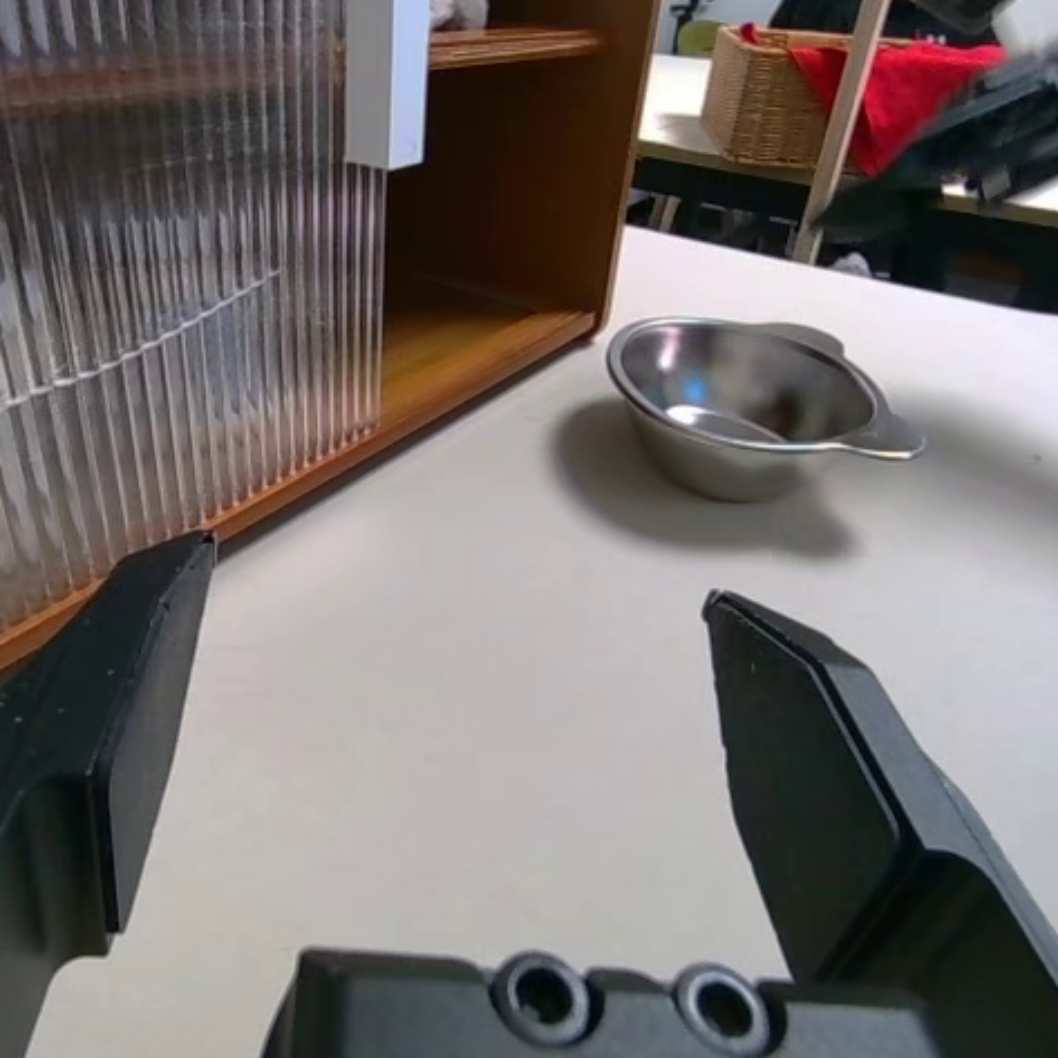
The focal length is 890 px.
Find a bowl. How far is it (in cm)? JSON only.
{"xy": [741, 408], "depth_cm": 42.9}
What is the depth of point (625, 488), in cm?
38.2
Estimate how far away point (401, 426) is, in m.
0.389
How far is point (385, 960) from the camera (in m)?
0.061
